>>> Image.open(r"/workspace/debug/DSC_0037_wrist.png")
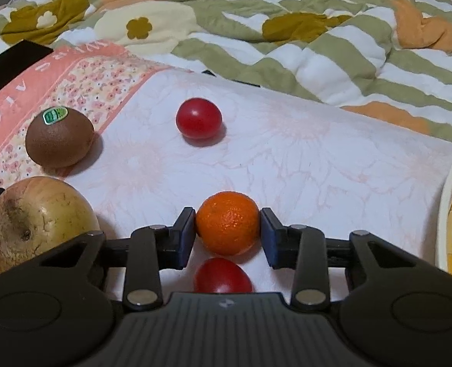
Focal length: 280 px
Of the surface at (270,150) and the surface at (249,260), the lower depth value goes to the surface at (249,260).
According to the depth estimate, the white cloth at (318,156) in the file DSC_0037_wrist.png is 19.4 cm from the camera.
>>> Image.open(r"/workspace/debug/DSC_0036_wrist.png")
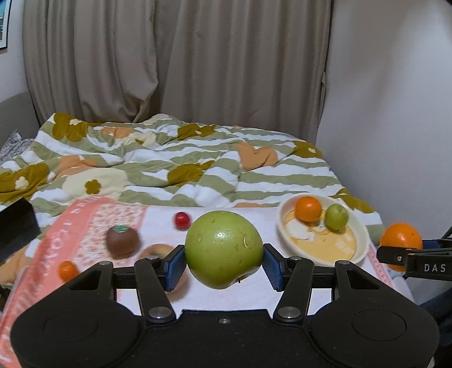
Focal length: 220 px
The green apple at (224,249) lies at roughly 11.9 cm from the camera.
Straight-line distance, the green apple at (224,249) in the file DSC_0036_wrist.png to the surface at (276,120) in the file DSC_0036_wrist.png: 155.6 cm.
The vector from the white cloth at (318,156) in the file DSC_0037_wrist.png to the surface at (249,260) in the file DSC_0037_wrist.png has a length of 8.7 cm.
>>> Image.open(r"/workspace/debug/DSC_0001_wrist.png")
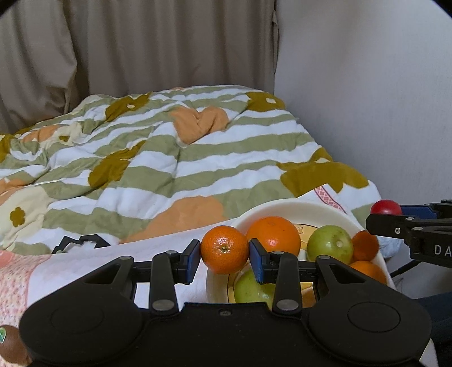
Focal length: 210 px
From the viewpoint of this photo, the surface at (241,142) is 68.2 cm away.
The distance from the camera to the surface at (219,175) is 56.8 cm.
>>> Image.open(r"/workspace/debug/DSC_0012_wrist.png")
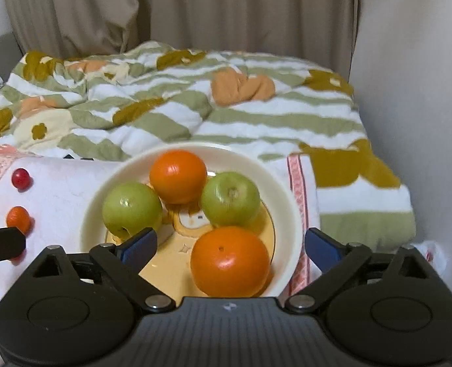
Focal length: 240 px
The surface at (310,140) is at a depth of 59.7 cm.
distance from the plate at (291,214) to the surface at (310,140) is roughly 44.4 cm
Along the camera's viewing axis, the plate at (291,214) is 20.5 cm out.
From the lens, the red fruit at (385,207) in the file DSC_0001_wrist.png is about 14.3 cm away.
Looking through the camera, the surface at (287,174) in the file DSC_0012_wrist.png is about 29.1 cm away.
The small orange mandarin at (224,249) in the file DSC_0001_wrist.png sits 13.6 cm from the camera.
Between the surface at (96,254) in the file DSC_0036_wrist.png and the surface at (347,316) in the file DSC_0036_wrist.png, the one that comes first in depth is the surface at (347,316) in the file DSC_0036_wrist.png.
